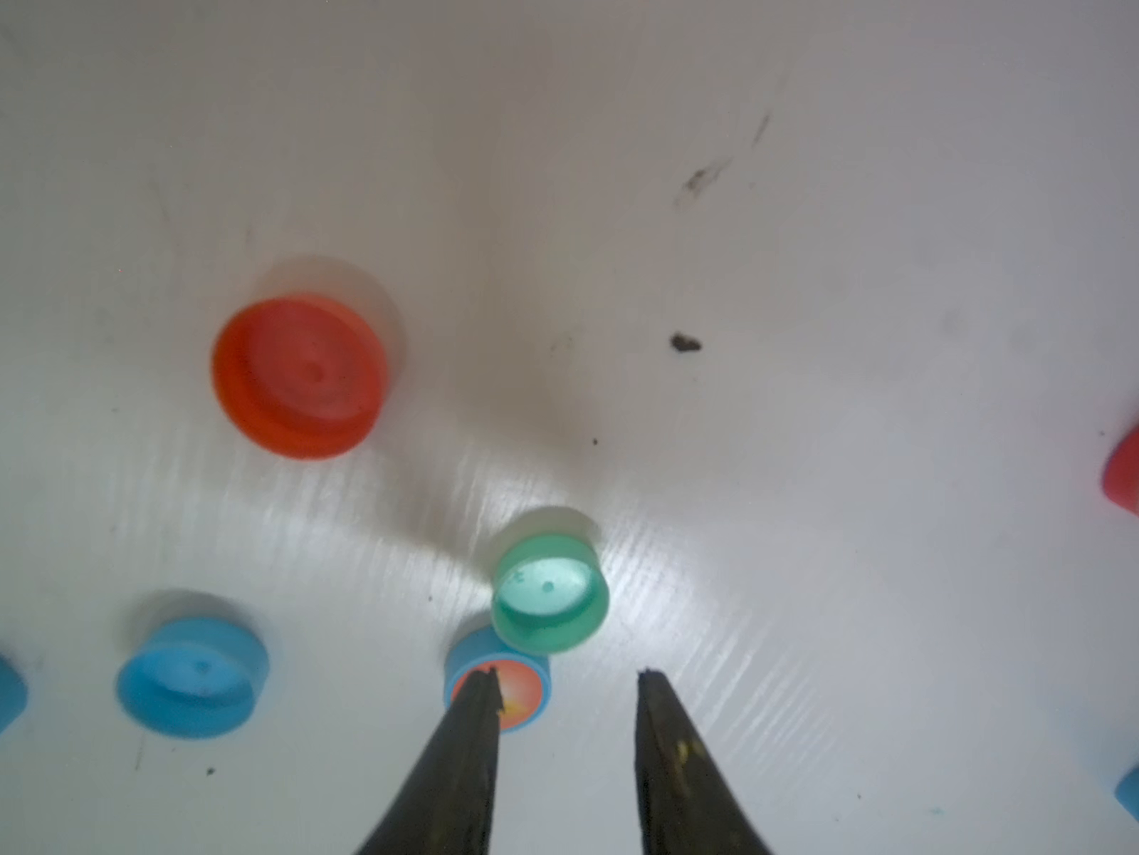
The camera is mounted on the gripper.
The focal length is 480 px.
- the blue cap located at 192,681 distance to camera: 106 millimeters.
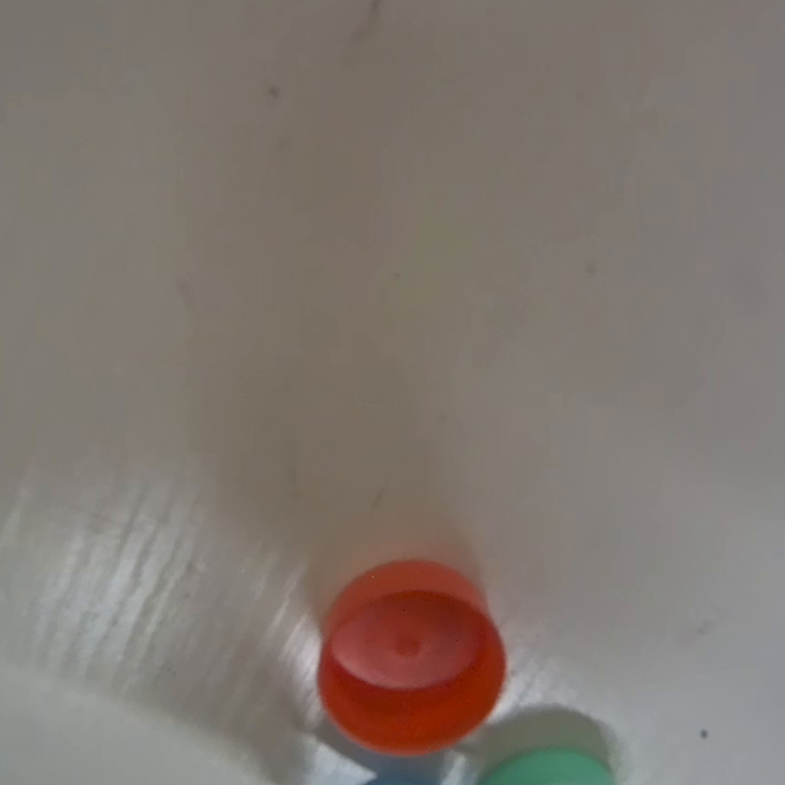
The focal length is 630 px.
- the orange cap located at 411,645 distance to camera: 92 millimeters.
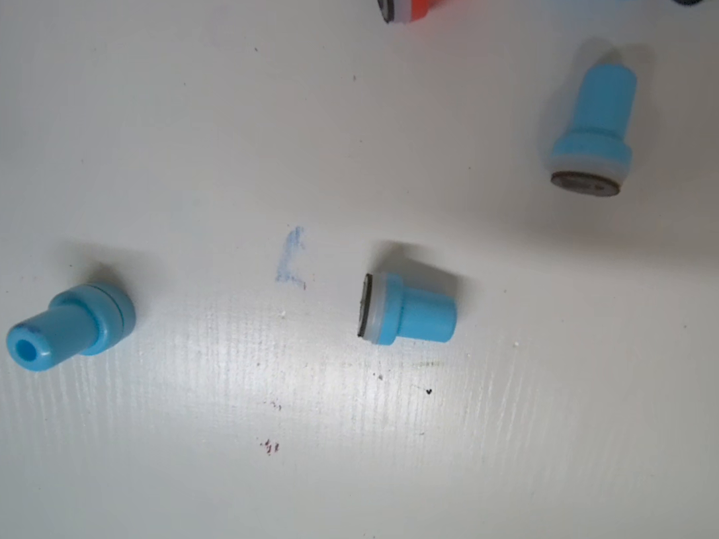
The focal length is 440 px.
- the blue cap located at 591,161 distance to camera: 142 millimeters.
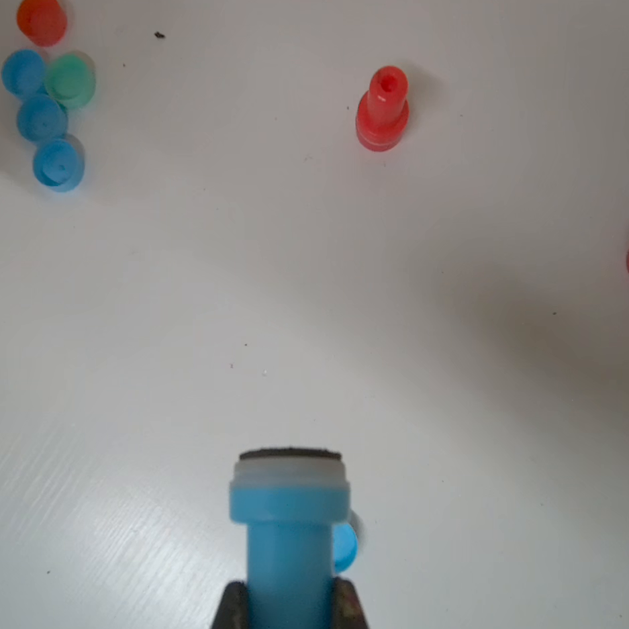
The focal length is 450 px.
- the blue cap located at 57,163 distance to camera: 245 millimeters.
